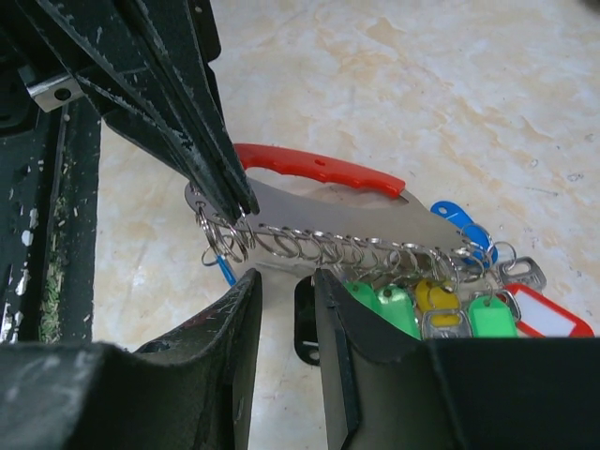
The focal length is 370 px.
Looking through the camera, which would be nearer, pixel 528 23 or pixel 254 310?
pixel 254 310

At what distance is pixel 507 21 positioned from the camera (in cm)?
30.8

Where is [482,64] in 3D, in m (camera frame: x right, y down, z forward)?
(0.144, -0.129, 0.286)

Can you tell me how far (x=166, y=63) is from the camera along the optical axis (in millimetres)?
108

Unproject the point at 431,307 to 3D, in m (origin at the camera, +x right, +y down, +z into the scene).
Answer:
(0.068, 0.041, 0.189)

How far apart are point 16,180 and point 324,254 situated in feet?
0.79

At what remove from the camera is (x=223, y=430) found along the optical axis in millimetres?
71

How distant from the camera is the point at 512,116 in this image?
260 mm

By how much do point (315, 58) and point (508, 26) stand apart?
165 millimetres

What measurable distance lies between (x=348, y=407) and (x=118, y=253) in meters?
0.20

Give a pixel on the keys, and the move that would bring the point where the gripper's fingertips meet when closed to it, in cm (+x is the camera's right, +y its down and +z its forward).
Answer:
(394, 307), offset (5.1, 2.0, 3.7)

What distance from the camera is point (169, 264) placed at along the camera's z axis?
22.4 cm

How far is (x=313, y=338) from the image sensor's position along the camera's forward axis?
193mm

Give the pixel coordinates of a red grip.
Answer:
[319, 169]

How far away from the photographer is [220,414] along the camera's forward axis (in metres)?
0.07

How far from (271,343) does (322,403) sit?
0.04 m

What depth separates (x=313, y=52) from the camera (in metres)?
0.31

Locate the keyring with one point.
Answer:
(357, 218)

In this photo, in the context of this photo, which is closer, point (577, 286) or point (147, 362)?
point (147, 362)

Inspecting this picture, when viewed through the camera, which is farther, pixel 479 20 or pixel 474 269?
pixel 479 20
